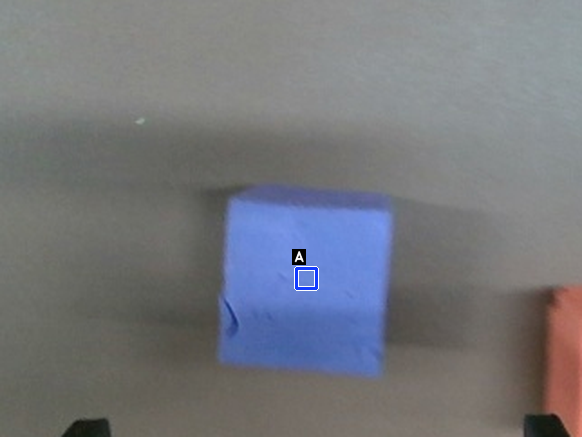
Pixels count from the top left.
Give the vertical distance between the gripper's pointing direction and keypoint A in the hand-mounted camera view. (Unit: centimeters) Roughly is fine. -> 1 up
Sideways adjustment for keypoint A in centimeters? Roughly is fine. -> 1 left
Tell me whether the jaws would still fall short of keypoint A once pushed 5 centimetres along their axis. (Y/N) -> Y
